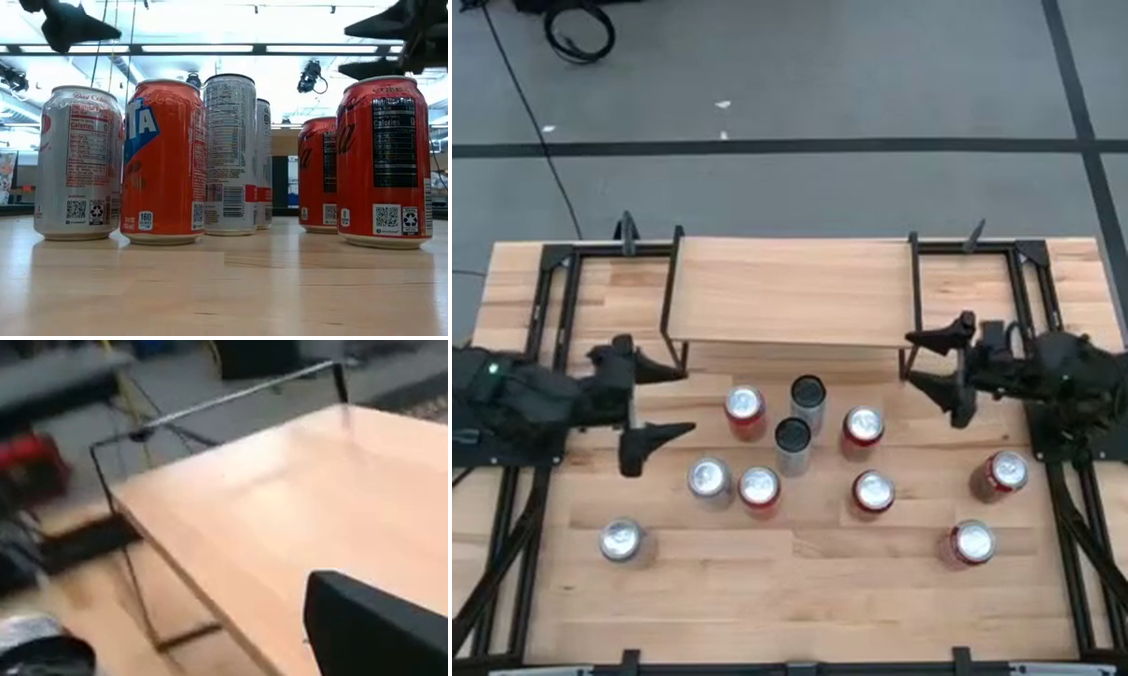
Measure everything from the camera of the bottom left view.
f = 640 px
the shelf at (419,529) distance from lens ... 31.9 cm.
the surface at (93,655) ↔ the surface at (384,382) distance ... 389.9 cm.
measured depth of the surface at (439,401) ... 343.2 cm.
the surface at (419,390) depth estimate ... 366.3 cm.
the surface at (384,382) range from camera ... 396.1 cm.
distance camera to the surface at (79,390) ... 110.8 cm.
